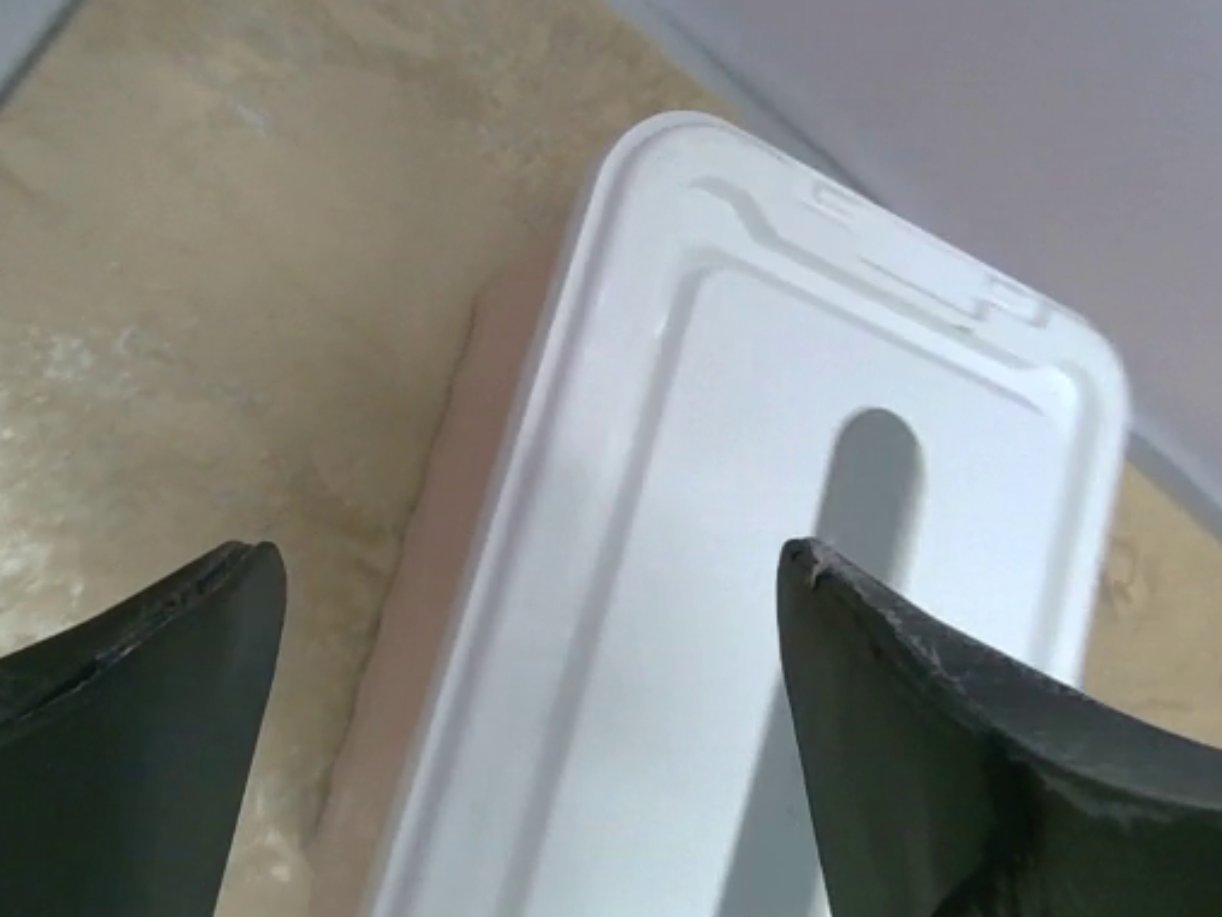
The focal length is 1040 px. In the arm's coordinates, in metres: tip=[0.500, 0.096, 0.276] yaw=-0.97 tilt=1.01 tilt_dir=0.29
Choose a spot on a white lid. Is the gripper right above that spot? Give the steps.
White lid: pixel (758, 316)
Going straight down, the gripper lands at: (246, 523)
Gap right in the image ≈ 0.108 m
Gap up in the image ≈ 0.059 m
Image right, in the arm's axes = (cos(yaw), sin(yaw)) = (cos(-0.97), sin(-0.97)) = (0.565, -0.825)
Image up, in the arm's axes = (-sin(yaw), cos(yaw)) = (0.825, 0.565)
Move = gap right × image right + gap up × image up = 0.108 × (0.565, -0.825) + 0.059 × (0.825, 0.565) = (0.110, -0.056) m
Goal = tip + move = (0.500, 0.096) + (0.110, -0.056) = (0.610, 0.040) m
Distance to move = √(0.110² + (-0.056)²) = 0.123 m
Lined up (within 0.02 m)? 0.123 ≥ 0.02, so no
